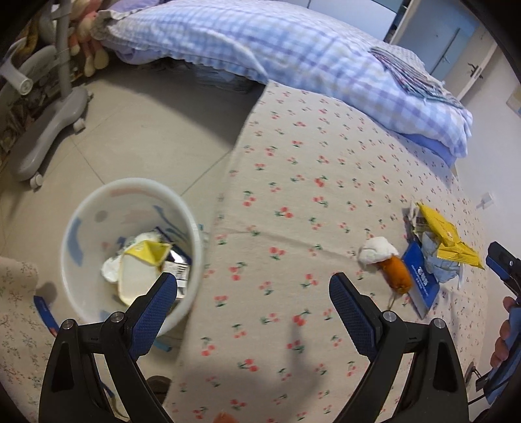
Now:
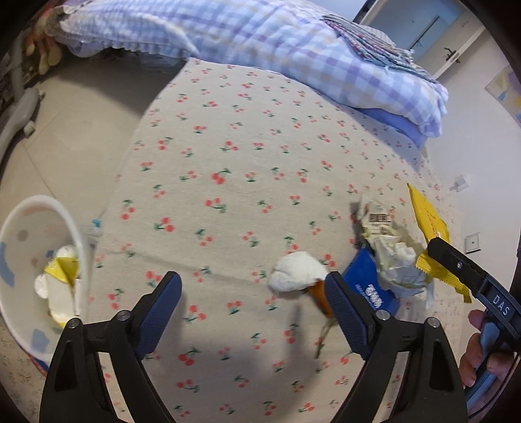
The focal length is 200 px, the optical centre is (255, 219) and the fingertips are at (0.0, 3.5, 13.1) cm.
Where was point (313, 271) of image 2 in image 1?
[390, 248]
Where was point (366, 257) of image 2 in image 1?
[416, 247]
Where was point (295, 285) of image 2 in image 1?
[379, 257]
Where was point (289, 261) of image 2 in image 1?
[374, 241]
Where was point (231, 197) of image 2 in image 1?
[329, 197]
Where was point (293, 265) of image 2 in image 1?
[377, 243]
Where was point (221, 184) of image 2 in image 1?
[322, 187]
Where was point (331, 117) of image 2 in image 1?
[385, 141]
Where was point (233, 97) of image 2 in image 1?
[315, 120]
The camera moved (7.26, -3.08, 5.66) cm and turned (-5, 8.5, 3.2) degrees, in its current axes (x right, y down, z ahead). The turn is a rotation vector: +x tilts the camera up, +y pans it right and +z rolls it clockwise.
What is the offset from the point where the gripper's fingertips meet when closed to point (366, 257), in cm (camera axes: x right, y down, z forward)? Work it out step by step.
Match in image 1: (416, 247)
Lens distortion: large, but it mostly cancels out here
With the camera's turn undone = (416, 247) rotated by (5, -8.5, -3.2) degrees = (372, 220)
Shift in y = 220 - 257 = -37 px
Pixels from centre = 220 - 219 = 1 px
Depth = (focal length × move down - pixels from centre × move ahead) / shift = (200 × (-3.08) - 1 × 5.66) / (-37) = (-616 - 5.66) / (-37) = -621.66 / (-37) = 16.8 cm
Right of the camera ≈ 10.6 cm
Down from the camera ≈ 3.6 cm
From the fingertips = (right, down, depth) - fingertips = (10.6, 3.6, 16.8) - (0.0, 3.5, 13.1) = (10.6, 0.1, 3.7) cm
Would closing now pinch that exact spot? no
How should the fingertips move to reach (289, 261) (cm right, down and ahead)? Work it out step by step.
Match in image 1: (374, 241)
Lens distortion: too large to triangulate
Depth by eye ≈ 15.2 cm
Right of the camera = (x - centre x) × depth / focal length = (289 - 255) × 15.2 / 200 = 2.6 cm
Down from the camera = (y - centre y) × depth / focal length = (261 - 219) × 15.2 / 200 = 3.2 cm
From the fingertips = (right, down, depth) - fingertips = (2.6, 3.2, 15.2) - (0.0, 3.5, 13.1) = (2.6, -0.3, 2.1) cm
Would closing now pinch that exact spot? no
